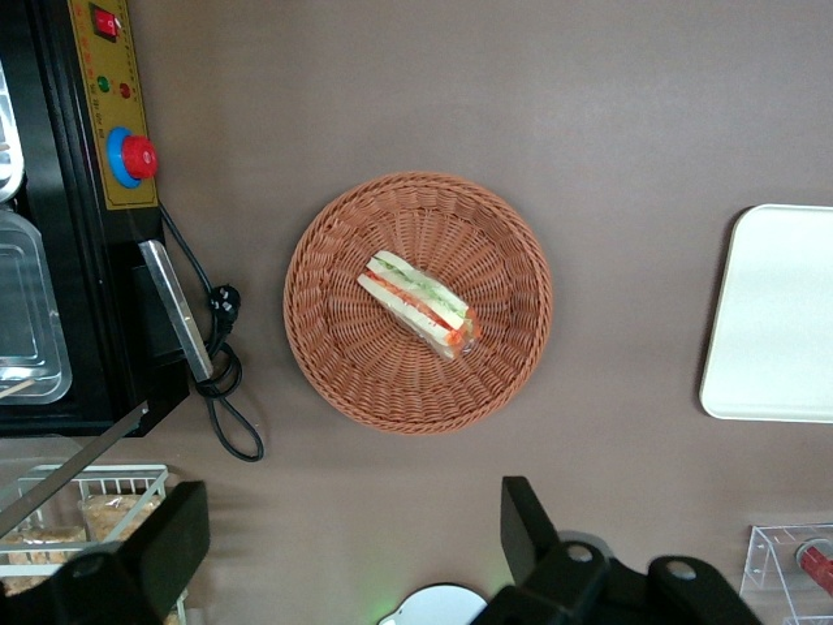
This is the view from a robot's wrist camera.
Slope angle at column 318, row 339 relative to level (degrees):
51
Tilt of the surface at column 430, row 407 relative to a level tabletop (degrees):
53
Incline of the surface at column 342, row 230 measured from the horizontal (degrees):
55
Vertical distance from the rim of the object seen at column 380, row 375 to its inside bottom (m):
0.045
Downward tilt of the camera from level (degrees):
76
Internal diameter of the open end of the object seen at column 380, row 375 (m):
0.275
